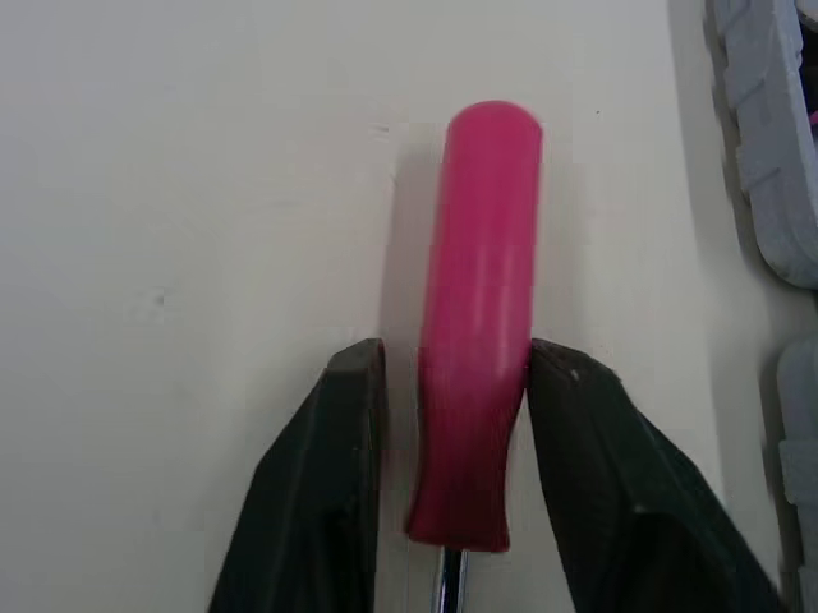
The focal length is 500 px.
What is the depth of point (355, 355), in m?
0.087
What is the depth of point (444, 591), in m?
0.089
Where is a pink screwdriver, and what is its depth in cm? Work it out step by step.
Pixel: (476, 337)
Opposite edges: (419, 351), (526, 363)
Size in the image = √((526 − 419)² + (363 − 351)²) = 108 px
Physical size ≈ 1.9 cm
Distance = focal length × physical size ÷ size in the image = 500 × 1.9 ÷ 108 = 8.8 cm
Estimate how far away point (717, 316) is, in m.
0.118
